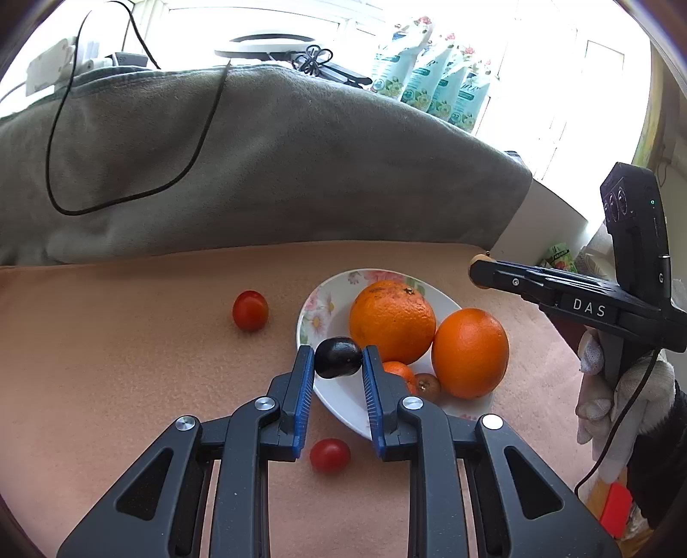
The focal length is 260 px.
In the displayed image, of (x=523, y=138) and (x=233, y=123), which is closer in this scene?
(x=233, y=123)

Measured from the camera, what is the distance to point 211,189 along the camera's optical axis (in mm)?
194

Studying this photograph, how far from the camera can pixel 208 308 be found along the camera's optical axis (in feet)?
0.690

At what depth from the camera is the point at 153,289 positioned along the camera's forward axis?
203mm

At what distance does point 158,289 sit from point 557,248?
908 millimetres

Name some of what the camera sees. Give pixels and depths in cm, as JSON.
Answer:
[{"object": "grey blanket", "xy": [258, 163], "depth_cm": 19.6}, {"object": "peach cloth", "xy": [129, 365], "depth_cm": 14.9}, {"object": "dark plum", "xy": [338, 357], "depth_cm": 11.6}]

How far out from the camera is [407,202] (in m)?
0.305

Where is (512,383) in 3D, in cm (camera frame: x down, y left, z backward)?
(10.7, -18.8, -22.6)

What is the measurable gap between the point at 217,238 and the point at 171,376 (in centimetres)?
13.3

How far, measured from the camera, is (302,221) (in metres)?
0.262

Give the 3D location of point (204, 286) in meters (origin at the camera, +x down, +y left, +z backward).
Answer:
(0.001, 0.125, -0.223)

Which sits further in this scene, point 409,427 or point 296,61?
point 296,61

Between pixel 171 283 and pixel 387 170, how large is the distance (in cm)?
24.6

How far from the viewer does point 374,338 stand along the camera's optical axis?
7.31 inches

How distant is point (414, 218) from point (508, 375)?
0.229 metres

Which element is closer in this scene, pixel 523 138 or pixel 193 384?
pixel 193 384

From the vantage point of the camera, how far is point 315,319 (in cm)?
20.4

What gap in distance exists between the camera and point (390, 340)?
18.2 centimetres
